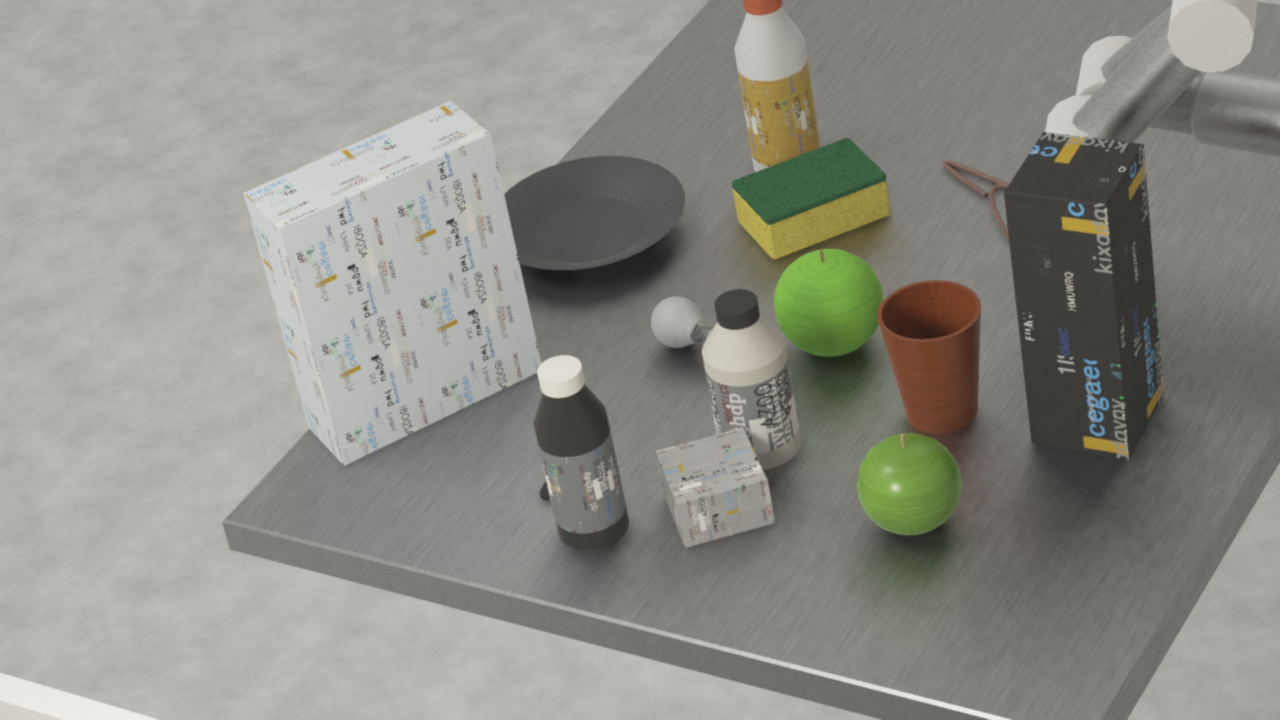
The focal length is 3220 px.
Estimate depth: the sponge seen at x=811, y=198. ~2.46 m
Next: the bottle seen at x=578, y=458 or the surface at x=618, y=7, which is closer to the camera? The bottle seen at x=578, y=458
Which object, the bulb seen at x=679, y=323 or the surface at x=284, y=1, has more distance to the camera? The surface at x=284, y=1
